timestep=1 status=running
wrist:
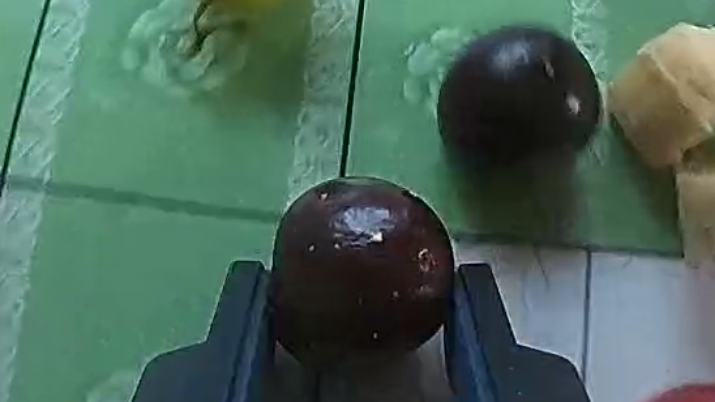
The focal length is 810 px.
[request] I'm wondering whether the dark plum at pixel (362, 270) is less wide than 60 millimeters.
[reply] yes
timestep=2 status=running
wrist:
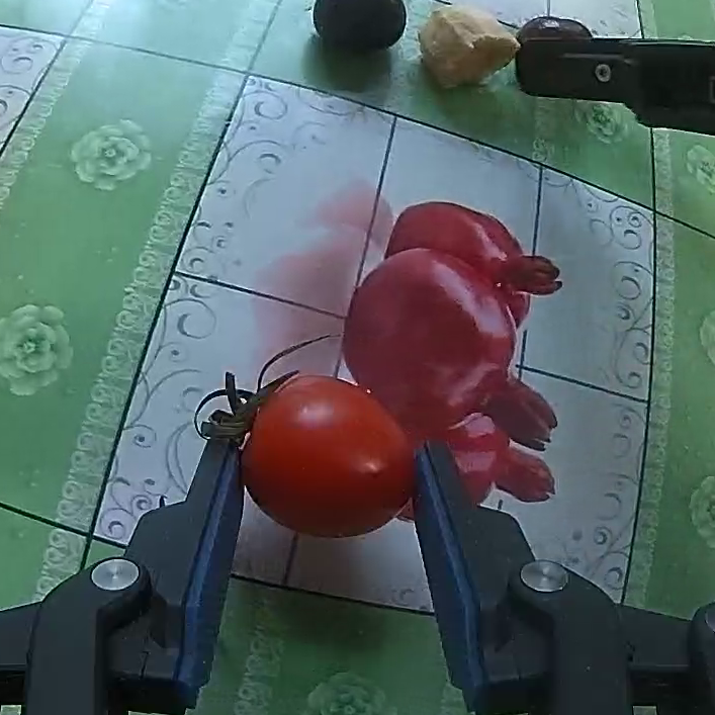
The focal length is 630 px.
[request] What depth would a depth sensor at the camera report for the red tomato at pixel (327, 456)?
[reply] The camera is 109 millimeters from the red tomato at pixel (327, 456).
